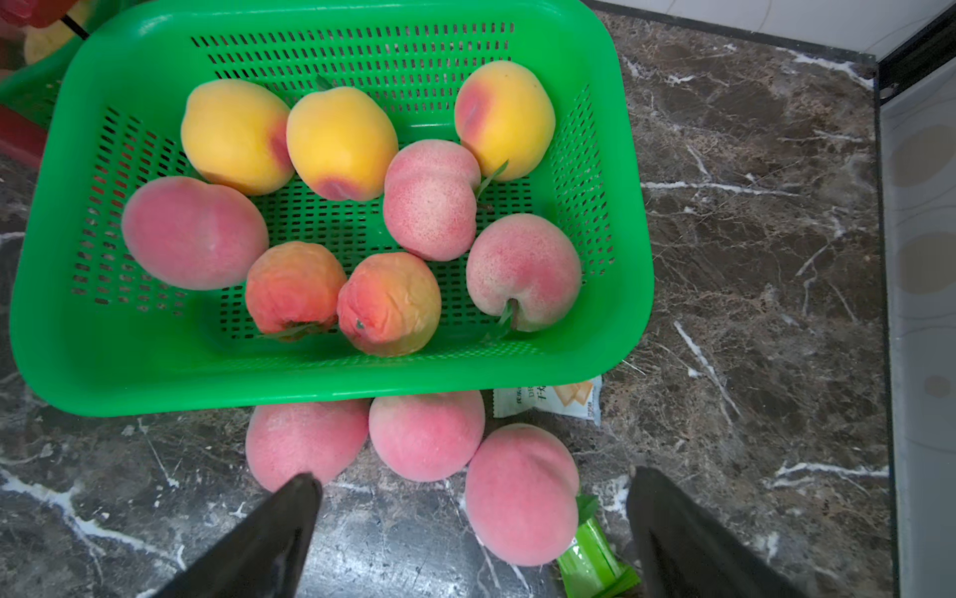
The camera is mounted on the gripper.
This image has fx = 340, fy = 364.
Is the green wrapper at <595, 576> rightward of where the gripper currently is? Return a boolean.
true

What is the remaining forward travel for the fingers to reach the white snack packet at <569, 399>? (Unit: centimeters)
Close to 14 centimeters.

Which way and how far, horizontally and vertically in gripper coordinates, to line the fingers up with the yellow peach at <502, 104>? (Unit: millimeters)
The sideways and vertical offset from the gripper's axis to the yellow peach at <502, 104> is 17 millimeters to the right and 95 millimeters up.

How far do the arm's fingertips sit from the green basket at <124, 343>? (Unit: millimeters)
Looks like 268 millimeters.

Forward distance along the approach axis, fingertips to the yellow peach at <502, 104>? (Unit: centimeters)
Something like 21 centimeters.

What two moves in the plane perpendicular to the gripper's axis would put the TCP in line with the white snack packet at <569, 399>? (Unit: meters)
Move the gripper 0.07 meters to the right and 0.10 meters down.

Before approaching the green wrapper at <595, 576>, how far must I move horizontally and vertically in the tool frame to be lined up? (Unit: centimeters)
In the gripper frame, pointing the fingers straight at the green wrapper at <595, 576> calls for a shift of 8 centimeters to the right and 18 centimeters down.

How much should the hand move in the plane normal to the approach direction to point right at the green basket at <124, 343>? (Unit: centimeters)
In the gripper frame, pointing the fingers straight at the green basket at <124, 343> calls for a shift of 24 centimeters to the left and 4 centimeters down.

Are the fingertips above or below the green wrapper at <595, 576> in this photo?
In the photo, the fingertips are above the green wrapper at <595, 576>.

